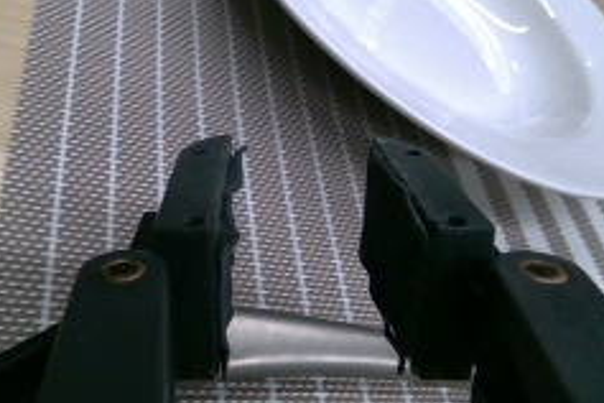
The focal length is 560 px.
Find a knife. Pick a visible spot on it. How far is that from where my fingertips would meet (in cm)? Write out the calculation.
Where the fingertips would meet: pixel (302, 195), depth: about 11.4 cm
Knife: pixel (307, 345), depth: about 12.9 cm
Forward = object depth - fingertip depth = 12.9 - 11.4 = 1.5 cm
Right of the fingertips: about 0.3 cm
Down from the fingertips: about 3.6 cm
Straight-line distance = sqrt(forward^2 + right^2 + down^2) = sqrt(1.5^2 + 0.3^2 + 3.6^2) = 3.9 cm
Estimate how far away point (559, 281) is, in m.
0.066
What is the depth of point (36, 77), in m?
0.151
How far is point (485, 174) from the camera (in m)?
0.214
